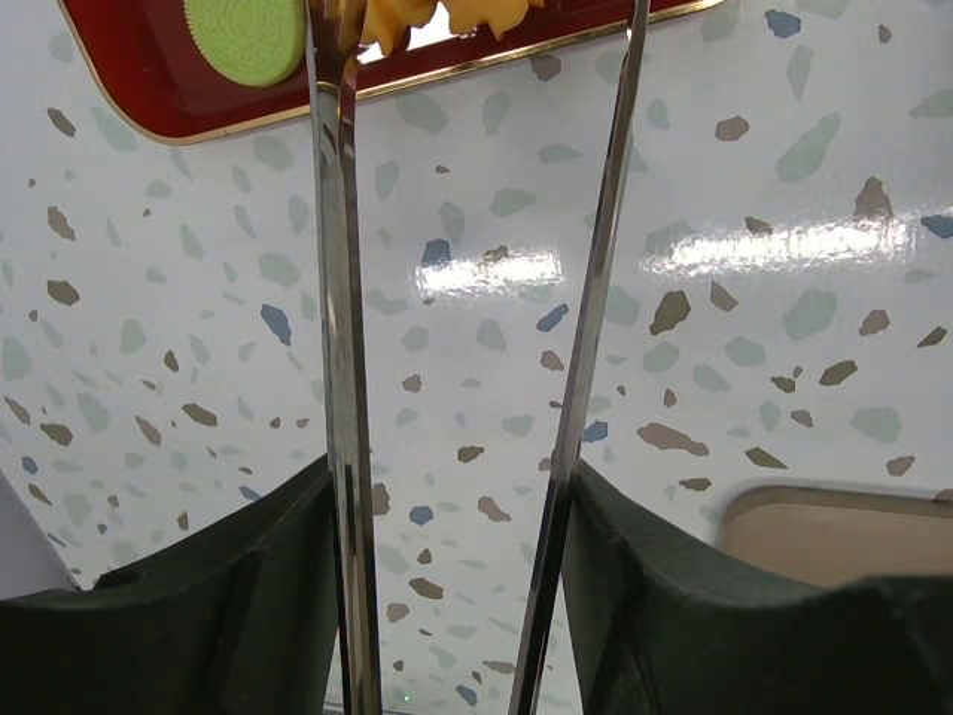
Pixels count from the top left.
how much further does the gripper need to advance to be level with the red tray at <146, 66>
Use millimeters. Estimated 156 mm.
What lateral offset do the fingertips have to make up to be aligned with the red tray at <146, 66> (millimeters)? Around 123 mm left.
